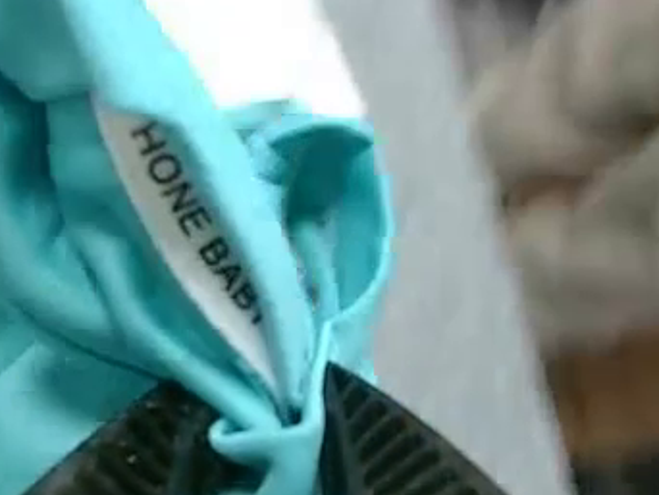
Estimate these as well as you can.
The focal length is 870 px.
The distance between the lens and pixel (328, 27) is 51.4 cm.
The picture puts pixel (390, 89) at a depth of 53.5 cm.
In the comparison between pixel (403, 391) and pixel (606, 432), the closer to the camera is pixel (403, 391).
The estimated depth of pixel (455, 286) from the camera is 51.1 cm.
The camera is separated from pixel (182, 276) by 12.0 cm.
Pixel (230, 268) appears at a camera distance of 12.2 cm.
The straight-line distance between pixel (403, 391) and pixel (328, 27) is 21.5 cm.
